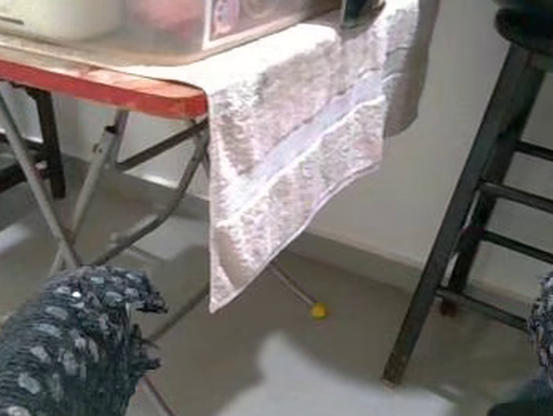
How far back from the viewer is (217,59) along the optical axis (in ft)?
1.92

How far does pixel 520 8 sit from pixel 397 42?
0.17 m

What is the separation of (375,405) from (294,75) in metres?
0.76

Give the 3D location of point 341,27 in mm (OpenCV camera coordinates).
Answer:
(71, -192, 711)

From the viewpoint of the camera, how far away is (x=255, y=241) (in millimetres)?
664

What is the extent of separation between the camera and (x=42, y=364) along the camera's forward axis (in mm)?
71

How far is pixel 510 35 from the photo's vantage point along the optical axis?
2.977 feet

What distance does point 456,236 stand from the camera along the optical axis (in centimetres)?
105.3

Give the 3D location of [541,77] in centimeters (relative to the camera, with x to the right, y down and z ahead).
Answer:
(43.4, -21.3, 107.9)

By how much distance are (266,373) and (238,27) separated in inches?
31.23

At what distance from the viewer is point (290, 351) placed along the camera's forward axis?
1.29 meters

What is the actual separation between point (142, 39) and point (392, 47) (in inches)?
15.37

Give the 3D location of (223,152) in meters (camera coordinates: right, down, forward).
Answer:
(-0.044, -0.047, 0.564)

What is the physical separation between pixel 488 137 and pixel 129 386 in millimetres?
950

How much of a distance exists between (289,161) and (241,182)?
0.09 metres

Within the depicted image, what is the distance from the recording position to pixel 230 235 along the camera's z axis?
0.62m

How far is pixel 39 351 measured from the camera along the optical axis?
72 mm

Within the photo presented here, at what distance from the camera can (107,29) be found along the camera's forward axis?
23.82 inches
